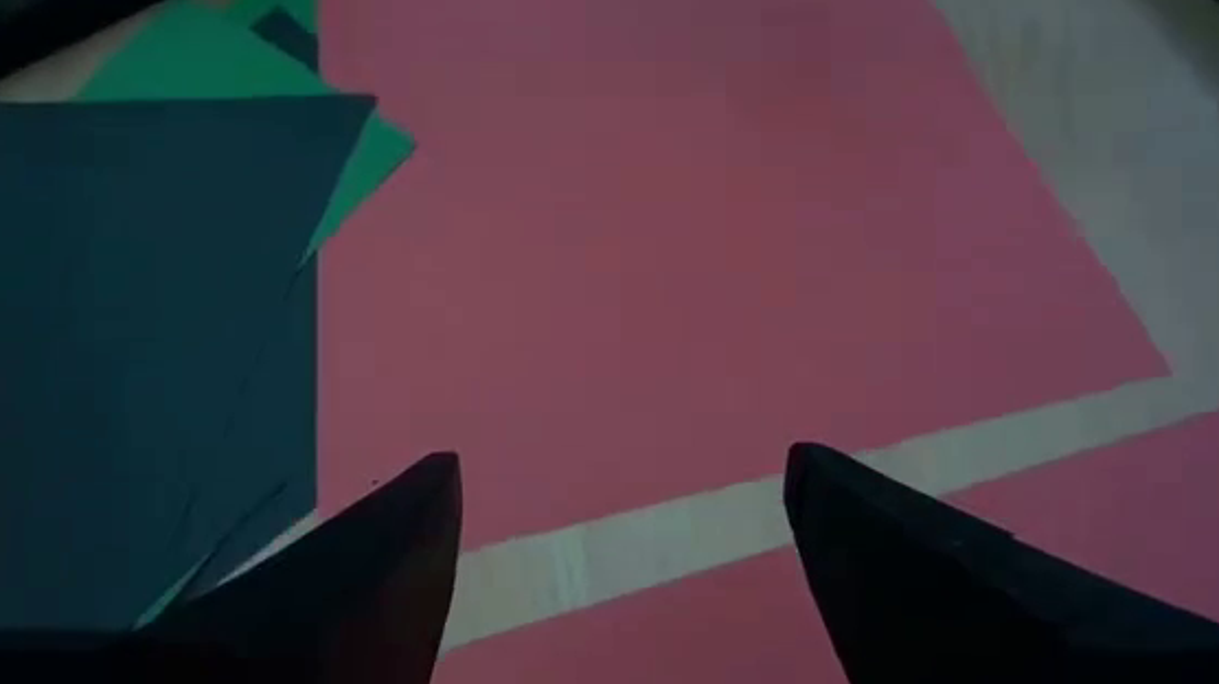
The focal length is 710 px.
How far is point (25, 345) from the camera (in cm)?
30.9
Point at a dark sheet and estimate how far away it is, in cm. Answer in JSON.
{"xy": [75, 281], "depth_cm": 31.6}
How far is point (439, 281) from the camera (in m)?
0.249
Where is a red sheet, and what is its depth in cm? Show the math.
Location: (713, 251)
Opposite edges: (323, 251), (1088, 251)
Apparent size = 1088 − 323 = 765 px
Actual size ≈ 24.5 cm
Depth = focal length × actual size / apparent size = 710 × 24.5 / 765 = 22.7 cm
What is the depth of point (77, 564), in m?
0.249
